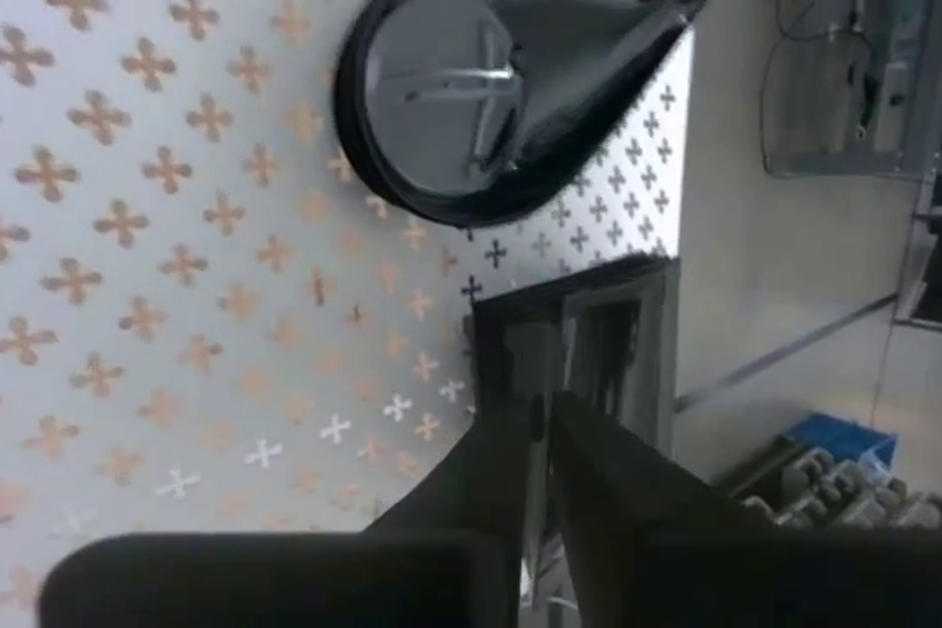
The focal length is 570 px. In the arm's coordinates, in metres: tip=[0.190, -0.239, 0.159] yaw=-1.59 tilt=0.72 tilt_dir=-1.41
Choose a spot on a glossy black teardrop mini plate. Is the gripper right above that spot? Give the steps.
Glossy black teardrop mini plate: pixel (478, 105)
Where the gripper would land: (424, 364)
Offset right in the picture ≈ 0.000 m
Offset up in the picture ≈ 0.058 m
Picture right, in the arm's axes = (cos(yaw), sin(yaw)) = (cos(-1.59), sin(-1.59)) = (-0.019, -1.000)
Picture up, in the arm's axes = (-sin(yaw), cos(yaw)) = (1.000, -0.019)
Move = offset right × picture right + offset up × picture up = 0.000 × (-0.019, -1.000) + 0.058 × (1.000, -0.019) = (0.058, -0.001) m
New position = tip + move = (0.190, -0.239) + (0.058, -0.001) = (0.248, -0.240) m
Distance to move = √(0.058² + (-0.001)²) = 0.058 m
Lined up (within 0.02 m)? 0.058 ≥ 0.02, so no
